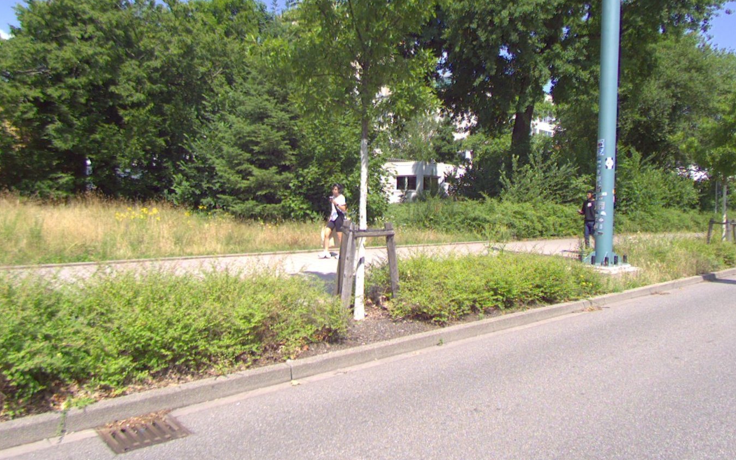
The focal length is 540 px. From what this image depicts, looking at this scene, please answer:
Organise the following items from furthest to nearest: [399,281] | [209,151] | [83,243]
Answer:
[209,151] > [83,243] > [399,281]

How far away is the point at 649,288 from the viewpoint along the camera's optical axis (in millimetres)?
9972

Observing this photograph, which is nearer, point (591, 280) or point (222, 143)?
point (591, 280)

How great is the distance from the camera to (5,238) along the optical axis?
981cm

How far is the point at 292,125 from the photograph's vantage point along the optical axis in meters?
19.4

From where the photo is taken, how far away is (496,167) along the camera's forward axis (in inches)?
961

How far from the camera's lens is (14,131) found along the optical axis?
66.2 ft

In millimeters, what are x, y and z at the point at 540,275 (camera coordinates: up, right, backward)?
(-627, 2467, -7984)

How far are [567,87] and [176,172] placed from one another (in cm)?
1680

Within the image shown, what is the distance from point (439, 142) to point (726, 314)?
52.3 meters

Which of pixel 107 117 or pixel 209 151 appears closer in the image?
pixel 209 151

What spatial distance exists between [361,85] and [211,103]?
55.3ft

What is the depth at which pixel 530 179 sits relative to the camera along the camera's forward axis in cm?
2177

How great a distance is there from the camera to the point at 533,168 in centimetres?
2342

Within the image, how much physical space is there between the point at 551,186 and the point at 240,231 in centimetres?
1409

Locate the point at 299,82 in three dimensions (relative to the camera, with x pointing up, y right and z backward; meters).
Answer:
(1.83, -0.89, -6.85)

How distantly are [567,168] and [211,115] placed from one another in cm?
1447

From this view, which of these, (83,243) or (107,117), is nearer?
(83,243)

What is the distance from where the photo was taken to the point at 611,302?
8759 millimetres

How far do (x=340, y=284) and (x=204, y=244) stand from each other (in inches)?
247

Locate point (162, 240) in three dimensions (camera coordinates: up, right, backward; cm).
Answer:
(-22, -436, -1128)

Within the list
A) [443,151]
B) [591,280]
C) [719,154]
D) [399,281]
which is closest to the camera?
[399,281]

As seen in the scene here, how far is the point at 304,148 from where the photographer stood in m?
17.6
